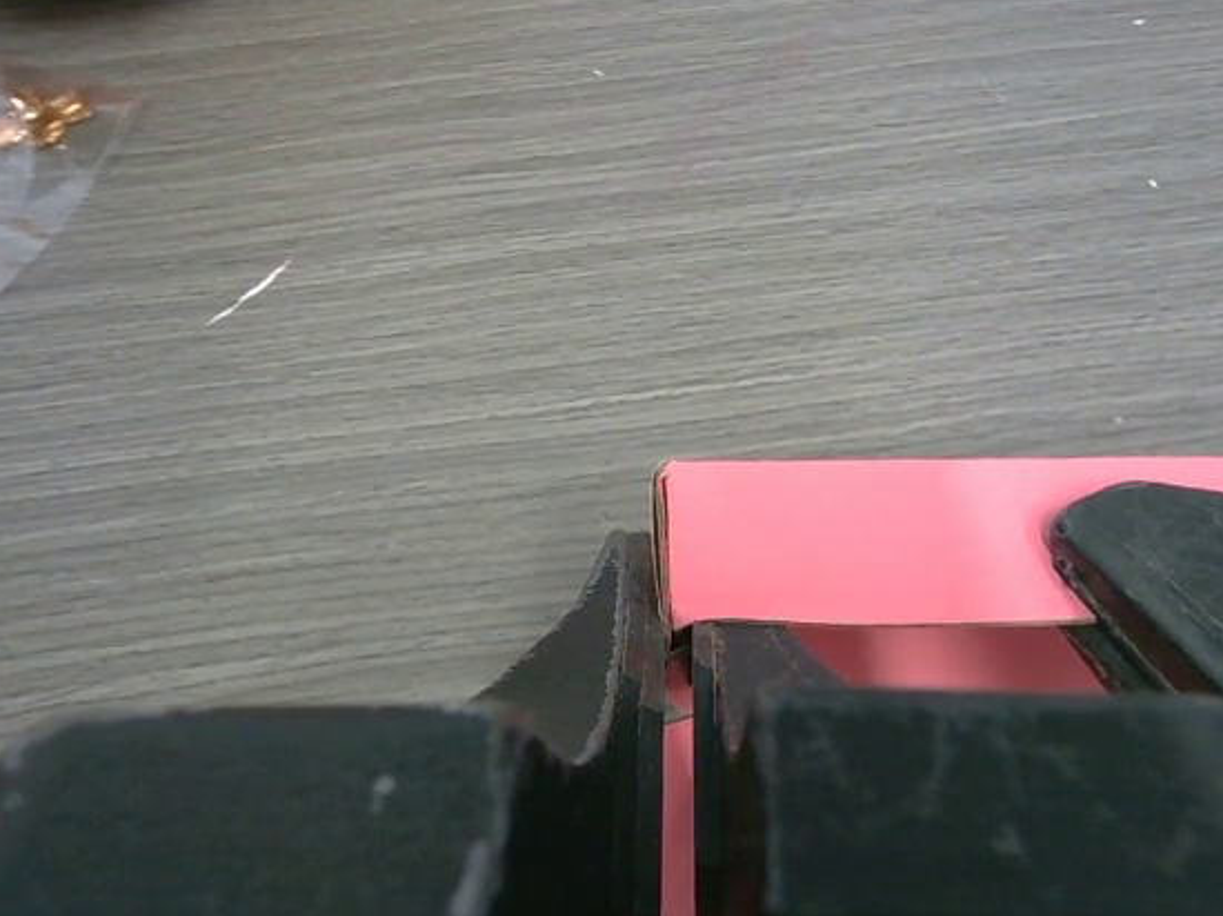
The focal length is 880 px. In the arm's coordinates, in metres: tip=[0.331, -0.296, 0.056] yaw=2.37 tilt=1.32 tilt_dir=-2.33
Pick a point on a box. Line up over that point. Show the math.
Box: pixel (872, 539)
Where the gripper would land: (676, 567)
Gap right in the picture: about 0.027 m
Gap up in the picture: about -0.009 m, ignoring height (the point only appears above the landing spot because of the viewpoint)
Picture right, in the arm's axes = (cos(yaw), sin(yaw)) = (cos(2.37), sin(2.37)) = (-0.717, 0.697)
Picture up, in the arm's axes = (-sin(yaw), cos(yaw)) = (-0.697, -0.717)
Move = gap right * picture right + gap up * picture up = 0.027 * (-0.717, 0.697) + (-0.009) * (-0.697, -0.717) = (-0.013, 0.025) m
Target = tip + move = (0.331, -0.296) + (-0.013, 0.025) = (0.318, -0.271) m
Length of the move = sqrt((-0.013)^2 + 0.025^2) = 0.028 m
Lined up before the move (within 0.02 m)? 0.028 >= 0.02, so no
